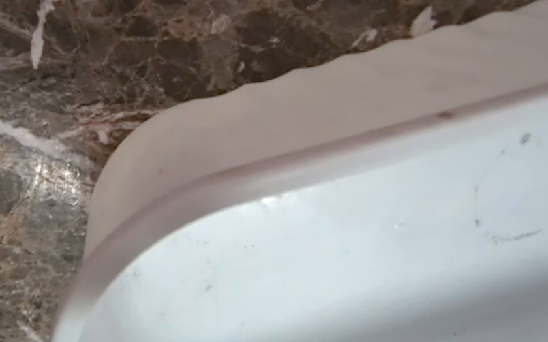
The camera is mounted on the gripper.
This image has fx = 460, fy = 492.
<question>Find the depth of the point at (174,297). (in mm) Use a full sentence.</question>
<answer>The point at (174,297) sits 178 mm from the camera.</answer>
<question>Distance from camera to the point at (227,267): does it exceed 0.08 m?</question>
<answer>yes</answer>
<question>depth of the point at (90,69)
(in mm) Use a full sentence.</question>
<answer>The point at (90,69) lies at roughly 128 mm from the camera.</answer>
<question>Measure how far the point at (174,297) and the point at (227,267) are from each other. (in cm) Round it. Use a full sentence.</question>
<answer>The distance from the point at (174,297) to the point at (227,267) is 2 cm.</answer>
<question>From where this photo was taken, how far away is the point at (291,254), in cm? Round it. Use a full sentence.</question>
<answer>From where the picture was taken, the point at (291,254) is about 19 cm away.</answer>
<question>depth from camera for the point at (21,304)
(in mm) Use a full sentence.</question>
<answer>The camera sees the point at (21,304) at a depth of 158 mm.</answer>
